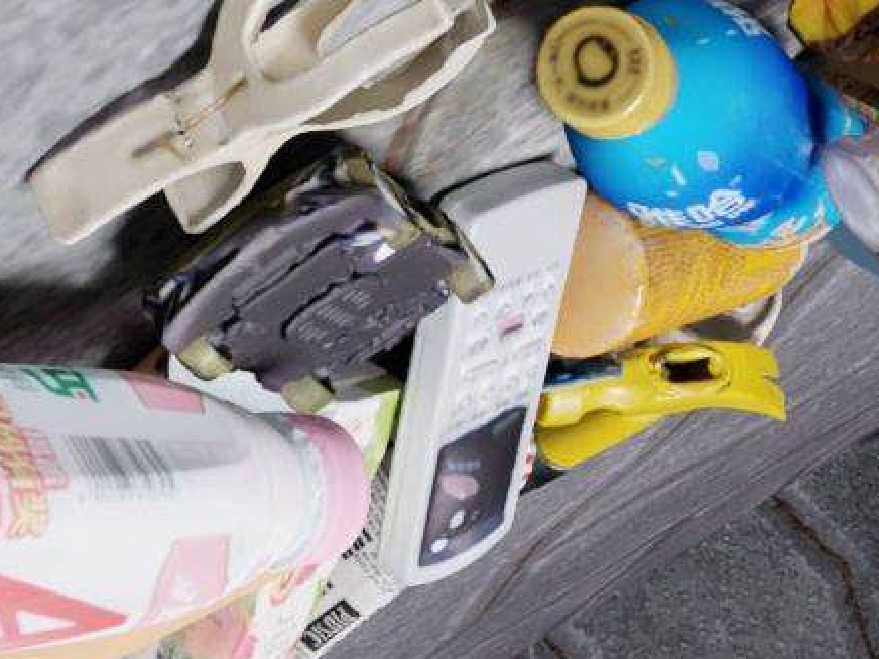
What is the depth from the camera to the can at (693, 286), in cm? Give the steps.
Opposite edges: (569, 268), (799, 268)
Actual size parallel to the image plane ≈ 8.5 cm
Size in pixels = 799 − 569 = 230 px
Focal length ≈ 1850 px
Distance from the camera = focal length × actual size / size in pixels = 1850 × 8.5 / 230 = 68.4 cm
